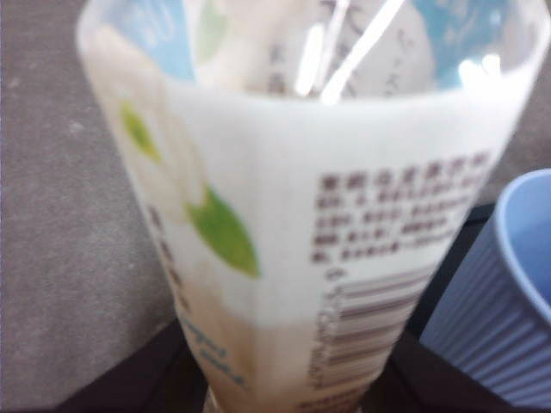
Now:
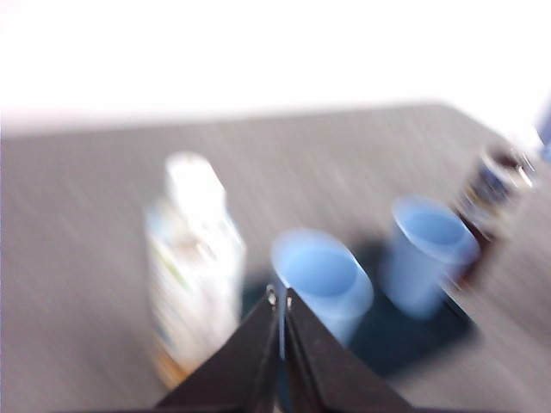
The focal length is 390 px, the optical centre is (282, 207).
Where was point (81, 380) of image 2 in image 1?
out of view
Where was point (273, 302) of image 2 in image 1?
on the gripper
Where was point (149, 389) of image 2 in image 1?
out of view
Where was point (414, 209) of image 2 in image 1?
out of view
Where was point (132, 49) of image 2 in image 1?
out of view
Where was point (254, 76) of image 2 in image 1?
out of view
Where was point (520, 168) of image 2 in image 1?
out of view
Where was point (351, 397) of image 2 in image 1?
on the gripper
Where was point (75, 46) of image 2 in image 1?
out of view
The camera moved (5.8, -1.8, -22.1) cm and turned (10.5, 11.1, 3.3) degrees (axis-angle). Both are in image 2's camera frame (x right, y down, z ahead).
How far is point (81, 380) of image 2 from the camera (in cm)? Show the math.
Match in image 1: out of view, so can't triangulate
Depth by eye ~ 36.3 cm
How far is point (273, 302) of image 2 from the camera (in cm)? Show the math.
Match in image 1: it moves with the camera, so can't triangulate
Depth by eye ~ 11.2 cm
